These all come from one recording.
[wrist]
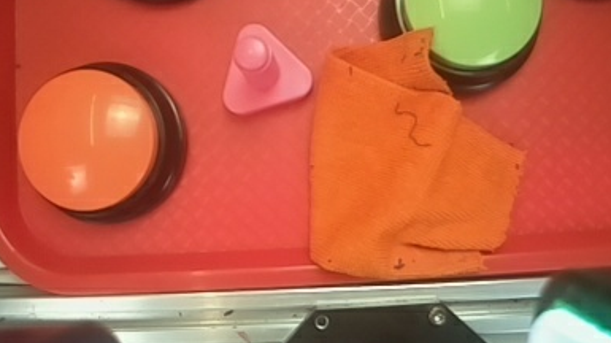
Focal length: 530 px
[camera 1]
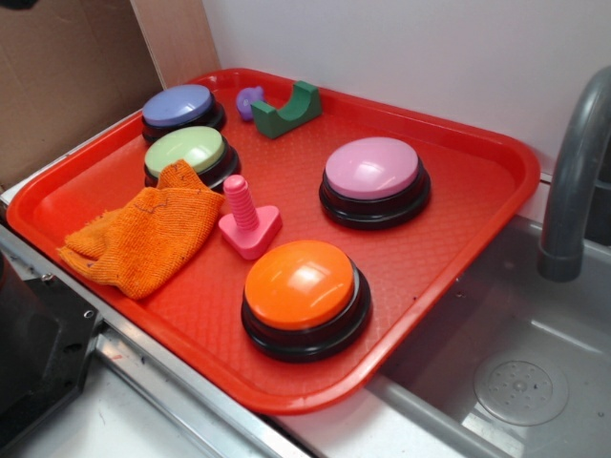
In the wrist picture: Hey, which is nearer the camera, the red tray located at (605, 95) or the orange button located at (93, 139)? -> The orange button
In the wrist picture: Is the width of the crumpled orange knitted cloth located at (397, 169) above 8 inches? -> No
